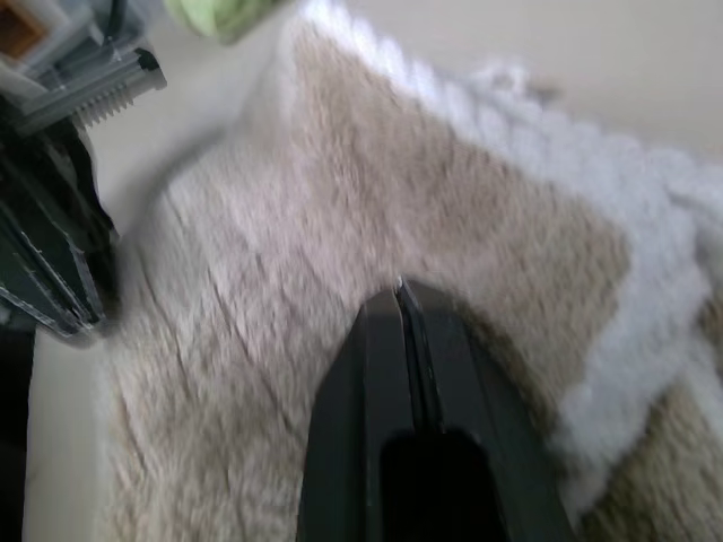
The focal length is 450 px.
From this vantage point, how far off is the spot at pixel (628, 194)? [cm] Leave out the unit. -> 7.1
Camera distance of the towel seen at (338, 227)? [cm] Leave out the unit. -> 10.5
What's the as-the-crow-flies distance from the towel seen at (338, 227) to the spot at pixel (404, 192)? [cm] Leave out the unit. -> 1.8
distance camera the spot at pixel (35, 316)
[cm] Leave out the unit. -> 11.8
Need depth of the spot at pixel (397, 272) from the camera. [cm] Leave out the unit. -> 9.4
